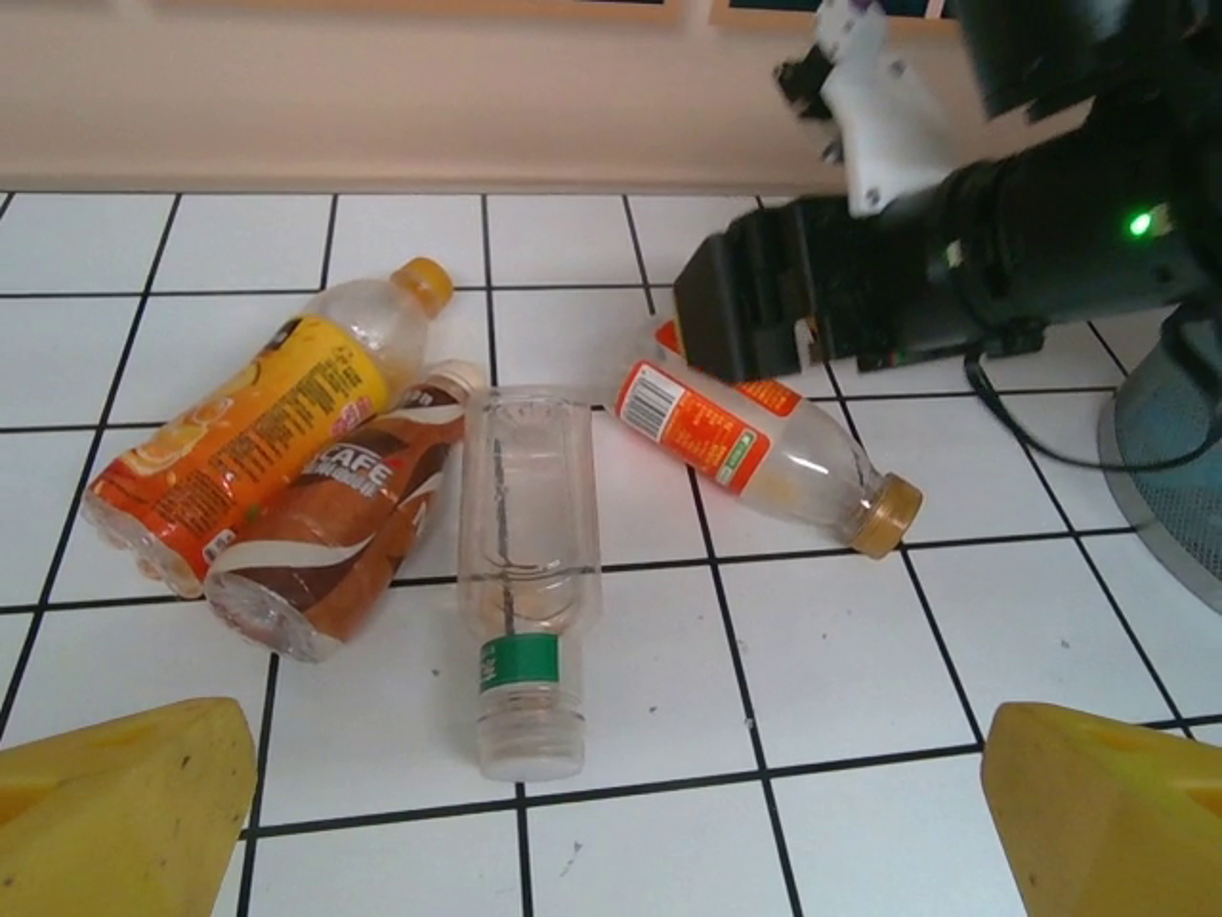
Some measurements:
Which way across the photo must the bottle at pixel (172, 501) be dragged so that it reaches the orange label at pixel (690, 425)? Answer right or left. Right
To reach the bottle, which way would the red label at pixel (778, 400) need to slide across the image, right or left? Left
